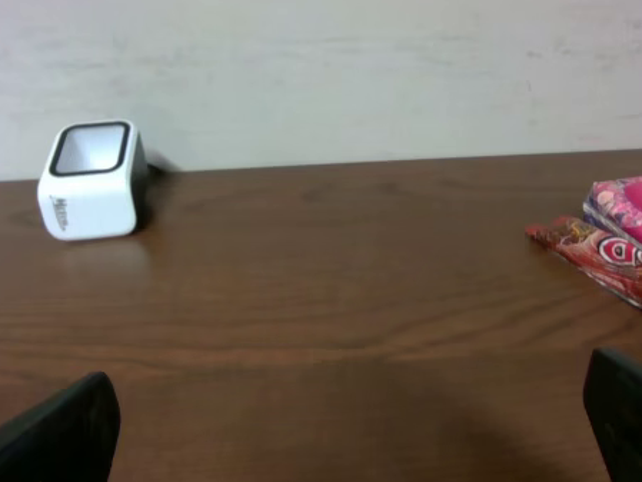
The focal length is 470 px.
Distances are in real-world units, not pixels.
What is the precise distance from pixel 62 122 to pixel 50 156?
123 mm

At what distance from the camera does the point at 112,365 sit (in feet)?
1.095

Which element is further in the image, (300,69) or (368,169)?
(368,169)

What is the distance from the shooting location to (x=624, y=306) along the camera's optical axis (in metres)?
0.354

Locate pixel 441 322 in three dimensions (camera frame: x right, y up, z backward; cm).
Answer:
(9.2, -6.2, -35.2)

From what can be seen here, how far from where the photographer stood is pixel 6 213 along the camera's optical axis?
541 millimetres

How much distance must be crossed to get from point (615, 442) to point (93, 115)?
0.623 metres

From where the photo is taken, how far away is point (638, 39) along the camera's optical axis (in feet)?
1.761

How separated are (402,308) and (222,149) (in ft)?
1.137

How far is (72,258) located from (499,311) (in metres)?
0.394

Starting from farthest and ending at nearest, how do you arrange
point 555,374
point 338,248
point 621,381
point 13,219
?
point 13,219 → point 338,248 → point 555,374 → point 621,381

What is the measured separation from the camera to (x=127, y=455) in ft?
0.897

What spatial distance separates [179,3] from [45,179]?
0.780ft

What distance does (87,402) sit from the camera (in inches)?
3.48

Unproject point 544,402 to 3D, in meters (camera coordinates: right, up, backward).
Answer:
(0.140, -0.101, -0.285)

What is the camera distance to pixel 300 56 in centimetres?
54.2

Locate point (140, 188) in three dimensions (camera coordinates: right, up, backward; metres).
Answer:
(-0.200, 0.059, -0.522)

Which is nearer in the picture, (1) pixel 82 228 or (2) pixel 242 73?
(1) pixel 82 228

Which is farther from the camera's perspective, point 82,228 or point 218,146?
point 218,146

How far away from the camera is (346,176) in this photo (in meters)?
0.582

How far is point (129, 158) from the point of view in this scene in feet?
1.574

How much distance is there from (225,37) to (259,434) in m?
0.435

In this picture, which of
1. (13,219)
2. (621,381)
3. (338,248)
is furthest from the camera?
(13,219)
